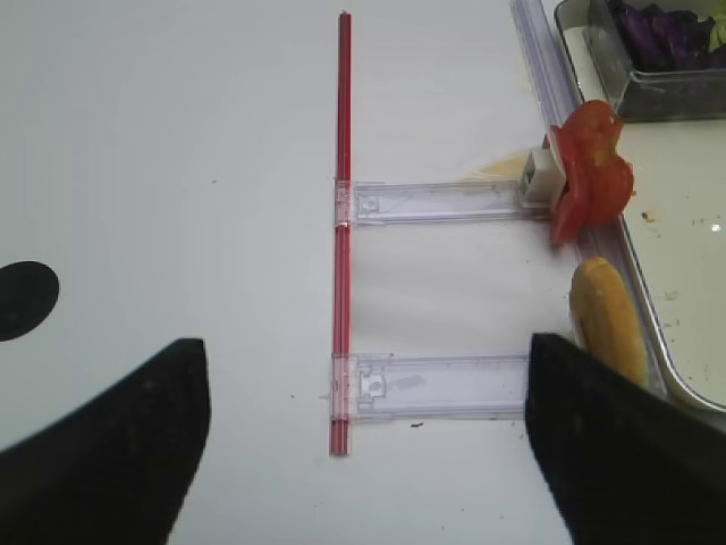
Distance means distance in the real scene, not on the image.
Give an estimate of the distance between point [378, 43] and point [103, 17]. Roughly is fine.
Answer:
Just about 27 cm.
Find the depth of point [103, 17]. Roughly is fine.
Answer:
54 cm from the camera.
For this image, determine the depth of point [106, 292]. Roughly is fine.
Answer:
Its depth is about 38 cm.
